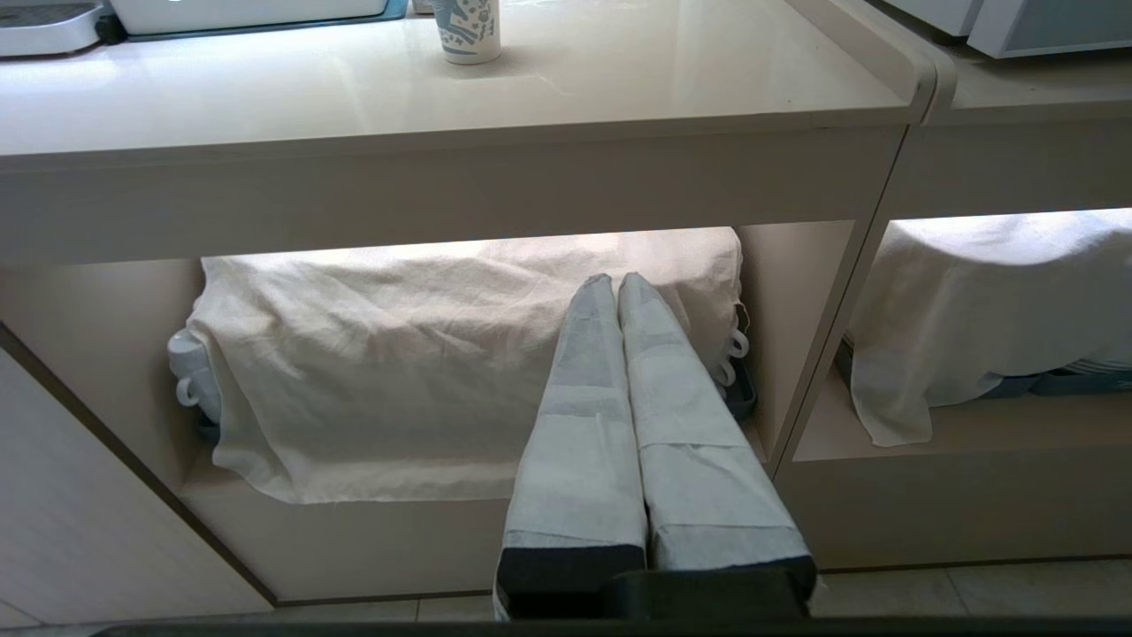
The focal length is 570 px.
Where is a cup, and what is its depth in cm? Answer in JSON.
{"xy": [481, 32], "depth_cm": 50.8}
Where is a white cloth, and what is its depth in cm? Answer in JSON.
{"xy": [996, 297], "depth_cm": 71.4}
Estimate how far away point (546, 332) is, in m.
0.731
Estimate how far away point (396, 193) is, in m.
0.460
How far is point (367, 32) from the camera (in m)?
0.614
